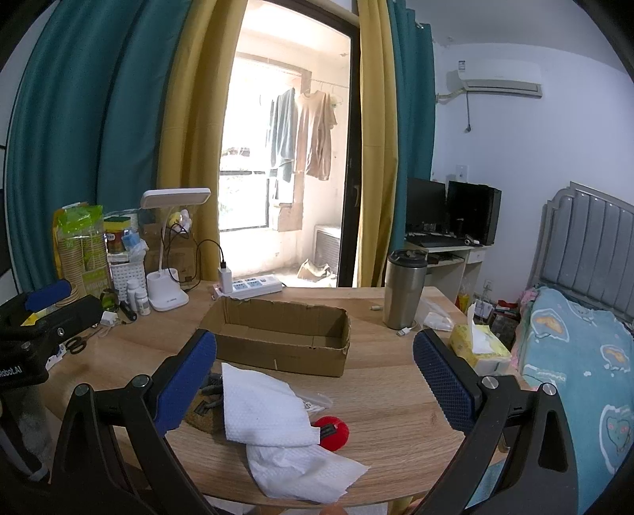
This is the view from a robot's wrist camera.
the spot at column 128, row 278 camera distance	0.5 m.
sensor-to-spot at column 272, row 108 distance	1.7 m.
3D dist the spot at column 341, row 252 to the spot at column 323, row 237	1.3 m.
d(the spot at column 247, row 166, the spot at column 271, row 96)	0.7 m.
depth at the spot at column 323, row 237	2.8 m.
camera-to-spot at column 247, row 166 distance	2.0 m.
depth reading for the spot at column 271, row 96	1.7 m.
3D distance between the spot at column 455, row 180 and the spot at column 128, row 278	2.3 m.
